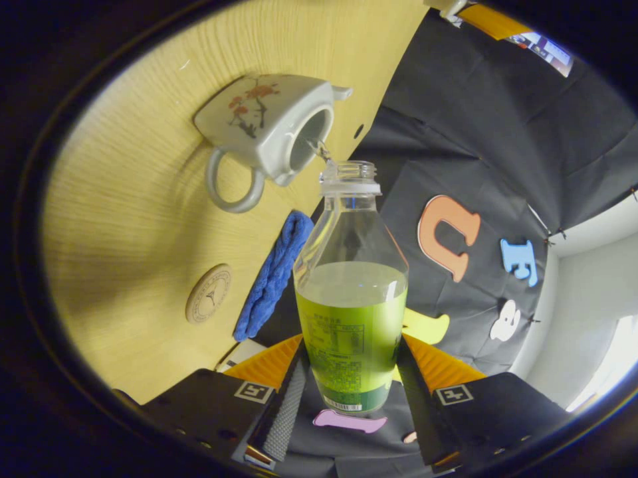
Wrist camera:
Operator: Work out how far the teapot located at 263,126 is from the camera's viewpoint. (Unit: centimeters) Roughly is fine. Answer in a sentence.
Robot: Measured from the camera, the teapot located at 263,126 is 7 cm away.
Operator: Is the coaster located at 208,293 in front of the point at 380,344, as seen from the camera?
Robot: No.
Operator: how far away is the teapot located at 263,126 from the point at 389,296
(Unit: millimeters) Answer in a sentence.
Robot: Measured point to point, the point at 389,296 and the teapot located at 263,126 are 101 mm apart.
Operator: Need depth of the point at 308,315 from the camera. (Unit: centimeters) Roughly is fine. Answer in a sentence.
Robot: The point at 308,315 lies at roughly 10 cm from the camera.
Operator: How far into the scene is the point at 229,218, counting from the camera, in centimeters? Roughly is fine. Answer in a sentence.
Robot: The point at 229,218 has a depth from the camera of 24 cm.
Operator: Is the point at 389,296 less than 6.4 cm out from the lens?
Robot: No.
